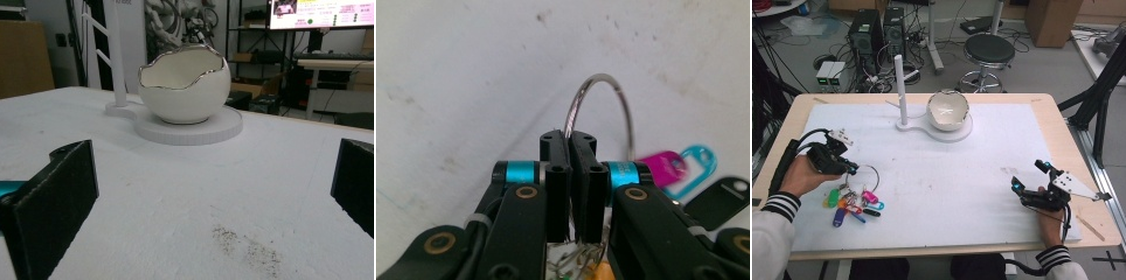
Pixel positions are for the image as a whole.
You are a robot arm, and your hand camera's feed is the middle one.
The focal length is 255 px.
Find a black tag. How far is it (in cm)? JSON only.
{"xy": [719, 201], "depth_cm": 16.8}
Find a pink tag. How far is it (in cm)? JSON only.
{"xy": [663, 164], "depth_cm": 17.3}
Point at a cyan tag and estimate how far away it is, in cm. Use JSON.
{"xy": [699, 166], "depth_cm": 17.3}
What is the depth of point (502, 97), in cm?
18.3
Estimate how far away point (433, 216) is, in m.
0.17
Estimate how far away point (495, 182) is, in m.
0.09
